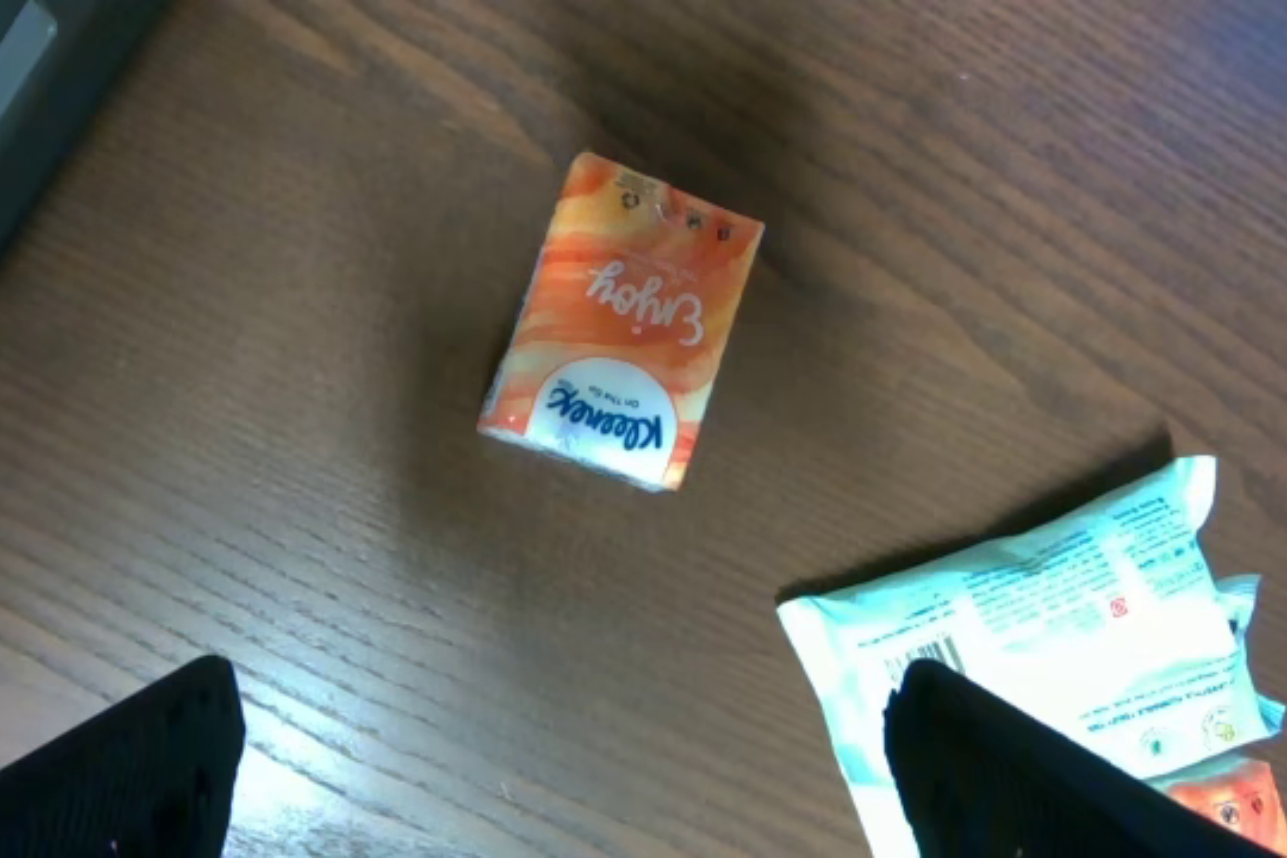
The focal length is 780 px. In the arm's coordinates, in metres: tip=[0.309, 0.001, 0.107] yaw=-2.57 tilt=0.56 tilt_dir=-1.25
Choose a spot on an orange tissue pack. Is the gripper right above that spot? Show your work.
Orange tissue pack: at (608, 368)
Where the gripper would land: (485, 589)
Error right in the image ≈ 0.027 m
Error up in the image ≈ 0.056 m
Image right, in the arm's axes = (cos(yaw), sin(yaw)) = (cos(-2.57), sin(-2.57)) = (-0.841, -0.541)
Image up, in the arm's axes = (-sin(yaw), cos(yaw)) = (0.541, -0.841)
Move = error right · image right + error up · image up = 0.027 · (-0.841, -0.541) + 0.056 · (0.541, -0.841) = (0.008, -0.062) m
New position = tip + move = (0.309, 0.001) + (0.008, -0.062) = (0.317, -0.061) m
Length of the move = √(0.008² + (-0.062)²) = 0.063 m
Lined up (within 0.02 m)? 0.063 ≥ 0.02, so no
